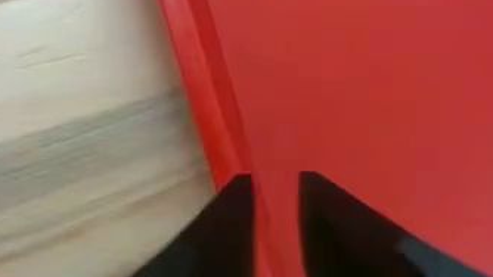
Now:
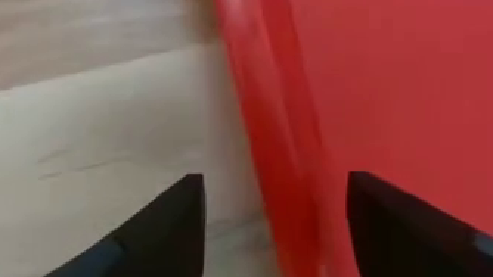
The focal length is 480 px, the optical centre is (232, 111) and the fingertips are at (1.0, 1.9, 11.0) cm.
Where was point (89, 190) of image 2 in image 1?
[59, 76]
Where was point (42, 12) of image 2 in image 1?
out of view
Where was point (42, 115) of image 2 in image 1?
[19, 23]
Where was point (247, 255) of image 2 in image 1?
[170, 121]
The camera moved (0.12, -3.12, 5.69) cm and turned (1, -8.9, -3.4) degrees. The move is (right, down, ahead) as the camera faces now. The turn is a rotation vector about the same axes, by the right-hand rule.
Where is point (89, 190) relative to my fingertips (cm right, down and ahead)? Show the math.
Match in image 1: (59, 76)
Lens distortion: small
Corrected for the turn = (59, 76) rotated by (-1, 8.9, 3.4) degrees = (142, 78)
Disparity in y = 78 - 190 = -112 px
Pixels from centre = 78 - 111 = -33 px
Depth = (focal length * move down - pixels from centre * move ahead) / disparity = (480 * (-3.12) - (-33) * 5.69) / (-112) = (-1497.6 - (-187.77)) / (-112) = -1309.83 / (-112) = 11.7 cm
Right of the camera = (x - centre x) * depth / focal length = (89 - 232) * 11.7 / 480 = -3.5 cm
Down from the camera = (y - centre y) * depth / focal length = (190 - 111) * 11.7 / 480 = 1.9 cm
From the fingertips = (right, down, depth) - fingertips = (-3.5, 1.9, 11.7) - (1.0, 1.9, 11.0) = (-4.5, 0.0, 0.7) cm
Would the fingertips close on that exact spot? maybe
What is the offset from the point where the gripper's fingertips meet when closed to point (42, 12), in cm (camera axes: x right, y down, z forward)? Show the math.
Match in image 1: out of view, so can't triangulate
Depth by eye ~ 11.3 cm
Right of the camera = (x - centre x) * depth / focal length = (42 - 232) * 11.3 / 480 = -4.5 cm
Down from the camera = (y - centre y) * depth / focal length = (12 - 111) * 11.3 / 480 = -2.3 cm
From the fingertips = (right, down, depth) - fingertips = (-4.5, -2.3, 11.3) - (1.0, 1.9, 11.0) = (-5.5, -4.2, 0.3) cm
Would the fingertips close on that exact spot? no
